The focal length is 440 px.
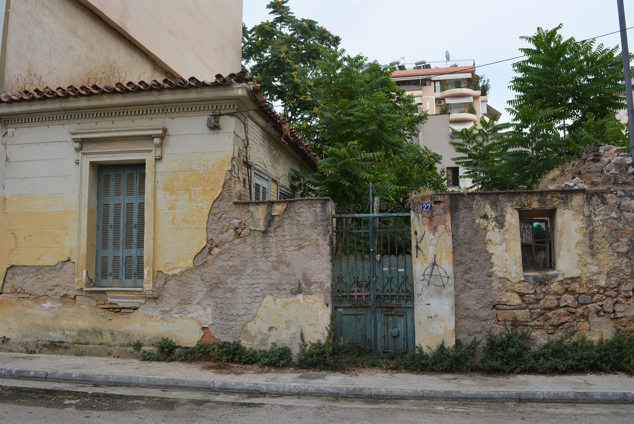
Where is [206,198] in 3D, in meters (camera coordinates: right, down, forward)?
(-1.93, -0.23, 7.75)

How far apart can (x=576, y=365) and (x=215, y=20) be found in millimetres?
15619

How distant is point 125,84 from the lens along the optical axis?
868cm

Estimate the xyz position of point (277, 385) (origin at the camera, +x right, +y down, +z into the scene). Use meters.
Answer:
(-0.55, 2.39, 6.10)

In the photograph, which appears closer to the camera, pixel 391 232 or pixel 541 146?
pixel 391 232

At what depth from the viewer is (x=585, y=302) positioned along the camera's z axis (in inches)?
271

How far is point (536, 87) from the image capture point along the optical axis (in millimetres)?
10866

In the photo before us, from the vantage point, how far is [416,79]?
162 feet

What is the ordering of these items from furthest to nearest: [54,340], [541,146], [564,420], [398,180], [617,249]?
1. [398,180]
2. [541,146]
3. [54,340]
4. [617,249]
5. [564,420]

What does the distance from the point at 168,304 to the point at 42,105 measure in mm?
4458

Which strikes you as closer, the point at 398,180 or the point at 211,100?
the point at 211,100

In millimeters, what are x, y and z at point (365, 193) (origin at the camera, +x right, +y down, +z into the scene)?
(1134, -440, 10353)

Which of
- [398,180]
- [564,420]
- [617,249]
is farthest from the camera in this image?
[398,180]

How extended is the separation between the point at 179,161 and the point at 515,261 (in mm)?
5927

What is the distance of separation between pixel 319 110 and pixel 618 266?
7617 mm

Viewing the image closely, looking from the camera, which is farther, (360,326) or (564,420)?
(360,326)

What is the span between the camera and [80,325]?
26.5ft

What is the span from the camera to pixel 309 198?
7.26 metres

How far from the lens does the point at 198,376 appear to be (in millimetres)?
6601

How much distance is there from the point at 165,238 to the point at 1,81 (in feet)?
15.2

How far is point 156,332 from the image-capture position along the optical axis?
7.76m

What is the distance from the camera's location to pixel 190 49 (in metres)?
14.8

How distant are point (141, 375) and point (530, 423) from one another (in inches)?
206
